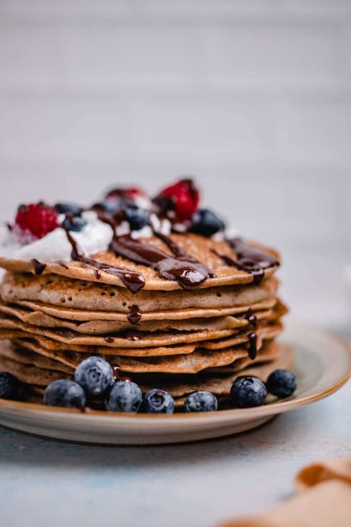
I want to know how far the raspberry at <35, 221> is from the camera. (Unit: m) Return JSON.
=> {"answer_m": 0.409}
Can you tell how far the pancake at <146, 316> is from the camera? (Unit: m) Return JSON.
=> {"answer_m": 0.373}
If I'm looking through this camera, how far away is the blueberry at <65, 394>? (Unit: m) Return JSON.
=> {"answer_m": 0.351}
